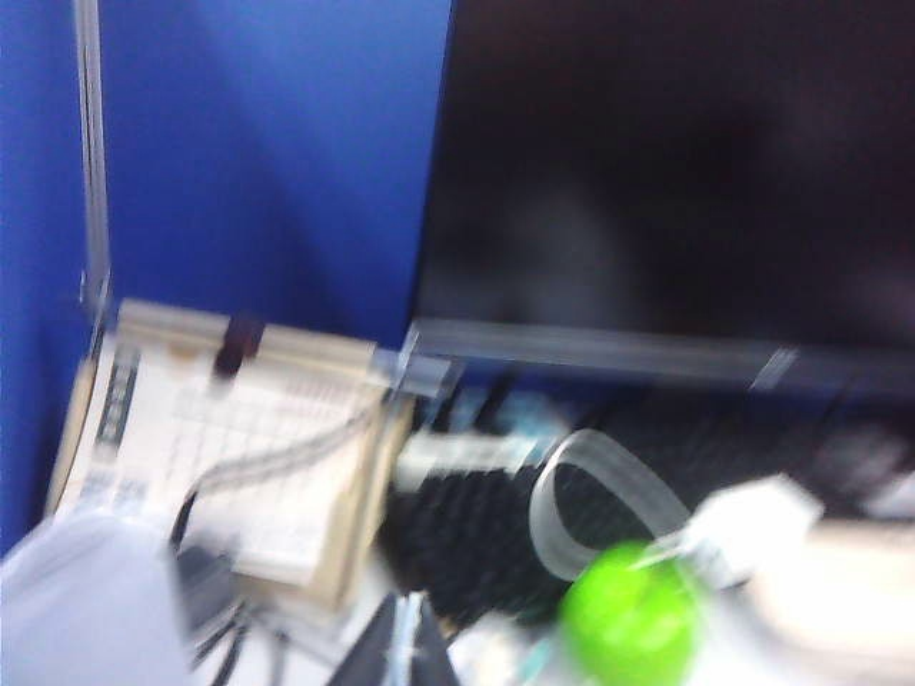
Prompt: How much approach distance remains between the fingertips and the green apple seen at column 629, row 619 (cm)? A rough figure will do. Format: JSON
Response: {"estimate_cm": 18}

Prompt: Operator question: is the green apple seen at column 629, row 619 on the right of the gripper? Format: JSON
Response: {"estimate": true}

